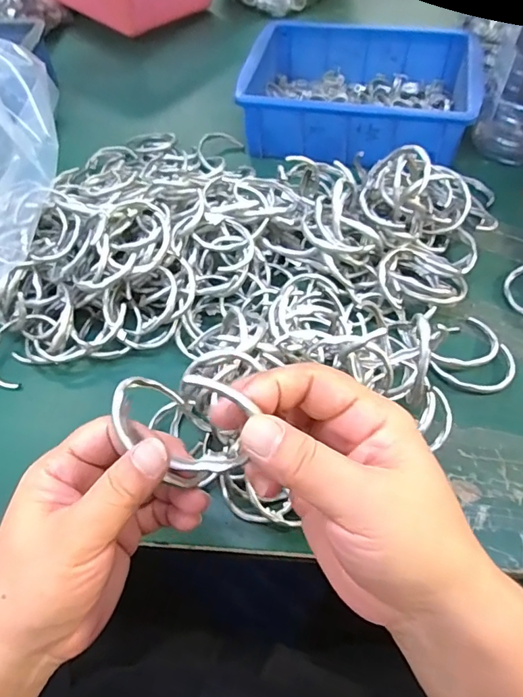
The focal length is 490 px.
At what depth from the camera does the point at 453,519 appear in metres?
0.181

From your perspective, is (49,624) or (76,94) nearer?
(49,624)

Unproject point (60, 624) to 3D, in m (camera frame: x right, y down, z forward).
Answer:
(-0.084, 0.116, 0.203)

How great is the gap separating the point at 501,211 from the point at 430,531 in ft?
1.327

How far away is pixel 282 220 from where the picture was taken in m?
0.389

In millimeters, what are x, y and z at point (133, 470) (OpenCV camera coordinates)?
(-55, 53, 210)

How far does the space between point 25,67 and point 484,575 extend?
49.6 cm

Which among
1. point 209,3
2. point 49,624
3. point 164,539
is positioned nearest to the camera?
point 49,624

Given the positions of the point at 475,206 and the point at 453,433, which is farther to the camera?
the point at 475,206

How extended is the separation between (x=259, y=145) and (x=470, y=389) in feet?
1.121

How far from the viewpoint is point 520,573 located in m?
0.303

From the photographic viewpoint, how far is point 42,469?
226 mm

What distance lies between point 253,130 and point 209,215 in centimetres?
18.5

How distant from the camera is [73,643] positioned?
0.216 meters

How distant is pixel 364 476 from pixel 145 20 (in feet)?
2.453

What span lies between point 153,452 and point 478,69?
0.520 meters

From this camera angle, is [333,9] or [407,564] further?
[333,9]

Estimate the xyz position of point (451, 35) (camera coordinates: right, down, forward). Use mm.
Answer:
(212, -350, 543)

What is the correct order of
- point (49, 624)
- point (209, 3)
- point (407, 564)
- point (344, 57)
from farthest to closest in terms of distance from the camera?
point (209, 3)
point (344, 57)
point (49, 624)
point (407, 564)

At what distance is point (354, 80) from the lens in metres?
0.601

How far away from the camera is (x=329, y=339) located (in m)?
0.308

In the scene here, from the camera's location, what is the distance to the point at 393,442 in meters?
0.190

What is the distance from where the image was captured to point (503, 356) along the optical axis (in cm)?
37.9
